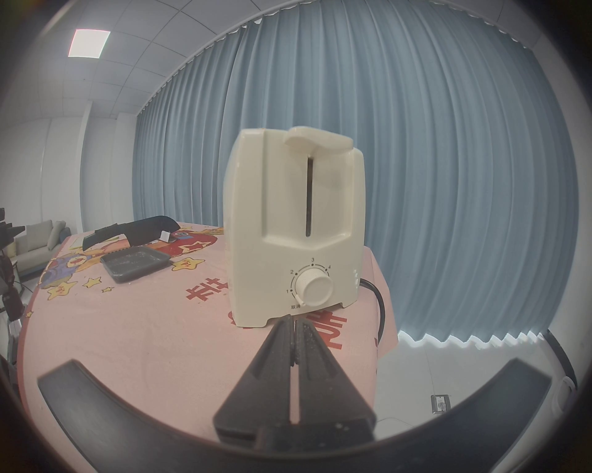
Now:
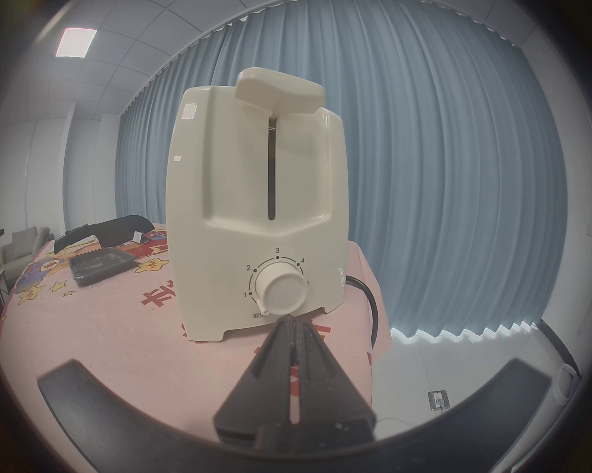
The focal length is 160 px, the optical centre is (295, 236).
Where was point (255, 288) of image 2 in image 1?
[295, 286]
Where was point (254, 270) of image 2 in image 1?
[296, 273]
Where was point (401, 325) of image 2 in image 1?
[409, 328]
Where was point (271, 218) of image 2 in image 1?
[307, 235]
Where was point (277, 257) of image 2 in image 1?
[312, 264]
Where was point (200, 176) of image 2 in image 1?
[260, 206]
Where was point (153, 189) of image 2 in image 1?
[171, 187]
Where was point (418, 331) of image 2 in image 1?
[426, 335]
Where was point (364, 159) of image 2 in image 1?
[379, 164]
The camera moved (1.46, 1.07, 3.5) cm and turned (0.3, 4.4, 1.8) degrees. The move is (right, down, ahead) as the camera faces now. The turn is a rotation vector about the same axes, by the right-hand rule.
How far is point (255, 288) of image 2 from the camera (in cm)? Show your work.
In image 1: (295, 286)
Lens distortion: small
Without the rotation = (295, 286) rotated by (-0.3, -4.4, -1.8) degrees = (284, 287)
Parallax in x = 284 - 255 = 29 px
Pixels from centre = 284 - 295 = -11 px
Depth = (focal length * move right - pixels from centre * move ahead) / parallax = (160 * 1.46 - (-11) * 3.5) / 29 = (233.6 - (-38.5)) / 29 = 272.1 / 29 = 9.4 cm
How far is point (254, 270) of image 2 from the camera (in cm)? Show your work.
In image 1: (296, 273)
Lens distortion: small
Without the rotation = (296, 273) rotated by (-0.3, -4.4, -1.8) degrees = (285, 274)
Parallax in x = 285 - 254 = 31 px
Pixels from centre = 285 - 295 = -10 px
Depth = (focal length * move right - pixels from centre * move ahead) / parallax = (160 * 1.46 - (-10) * 3.5) / 31 = (233.6 - (-35)) / 31 = 268.6 / 31 = 8.7 cm
